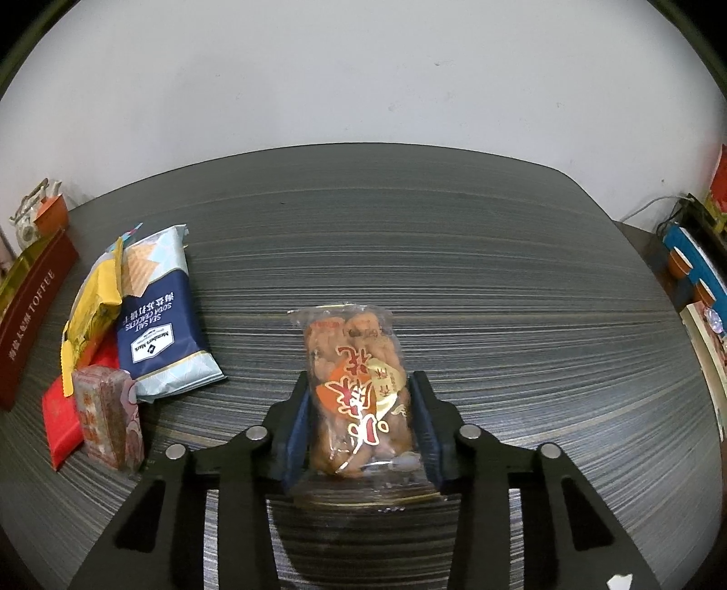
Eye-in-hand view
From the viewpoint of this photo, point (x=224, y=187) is 28.6 cm away.
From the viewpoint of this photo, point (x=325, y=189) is 26.7 cm away.
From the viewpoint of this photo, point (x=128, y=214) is 27.6 cm away.
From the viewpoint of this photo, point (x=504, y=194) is 27.3 cm away.
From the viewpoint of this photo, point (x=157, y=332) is 13.0 cm away.
